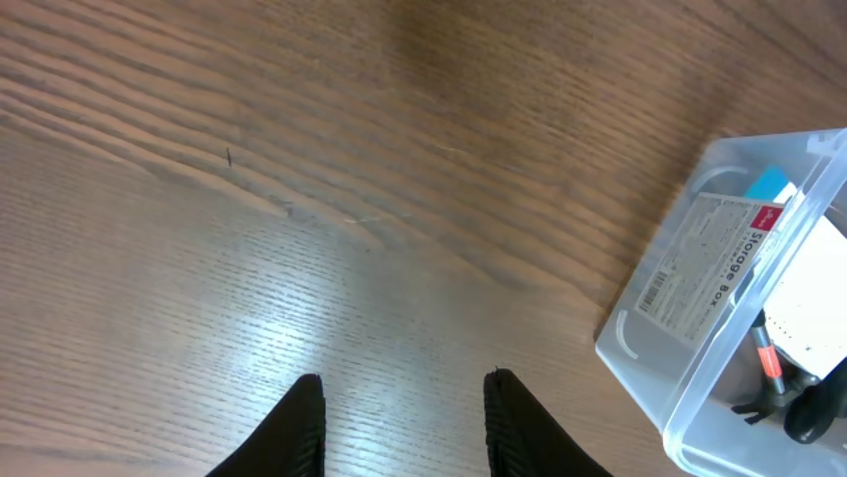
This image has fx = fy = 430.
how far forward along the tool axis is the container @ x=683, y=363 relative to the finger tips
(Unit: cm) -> 9.4 cm
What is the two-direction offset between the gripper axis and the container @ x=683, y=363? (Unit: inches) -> 5.1 in to the right, 3.0 in down
